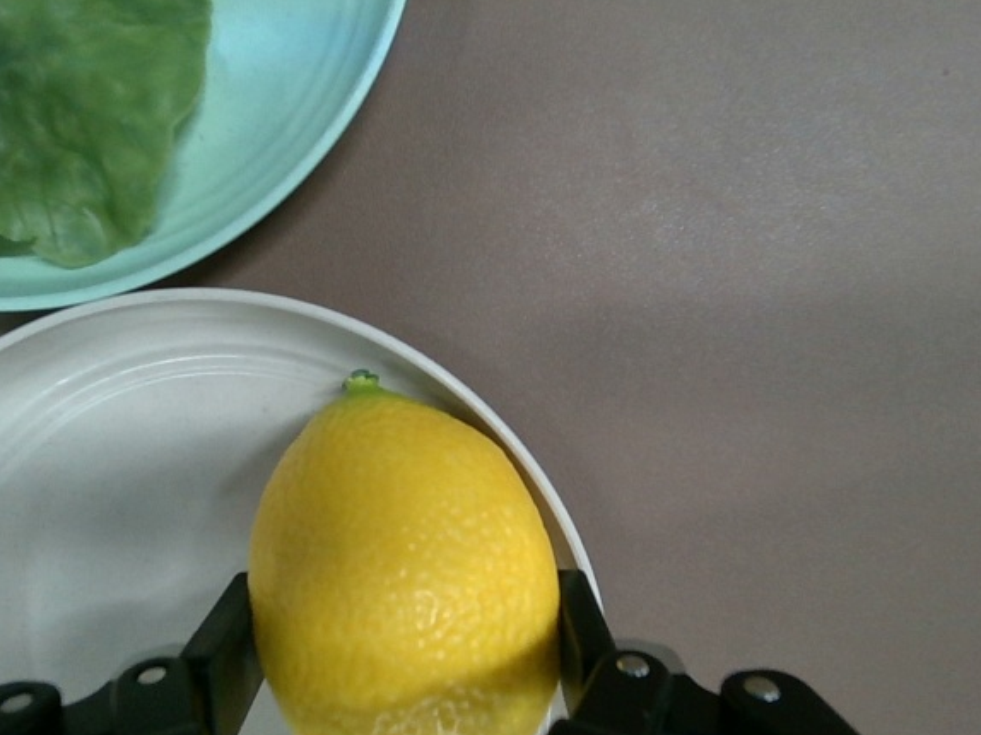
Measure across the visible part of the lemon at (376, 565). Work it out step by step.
Physical span ≈ 6.2 cm
Edge pixels: (250, 565), (554, 565)
Span in the image = 554 - 250 = 304 px
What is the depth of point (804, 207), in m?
0.18
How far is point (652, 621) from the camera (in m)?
0.18
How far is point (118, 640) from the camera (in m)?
0.18
